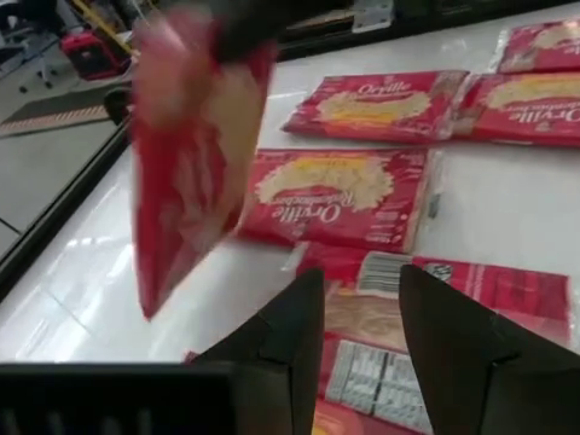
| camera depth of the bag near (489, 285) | 20.3 centimeters |
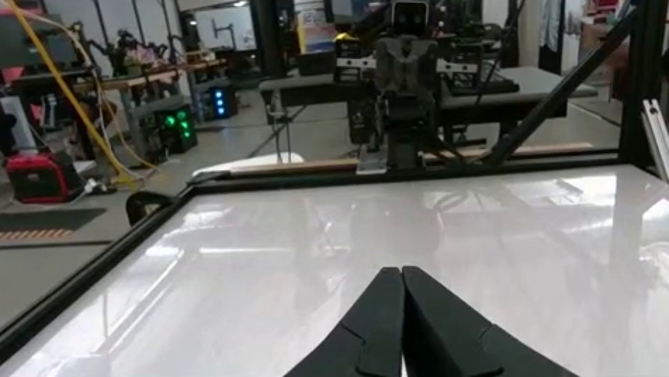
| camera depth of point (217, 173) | 85.4 centimeters |
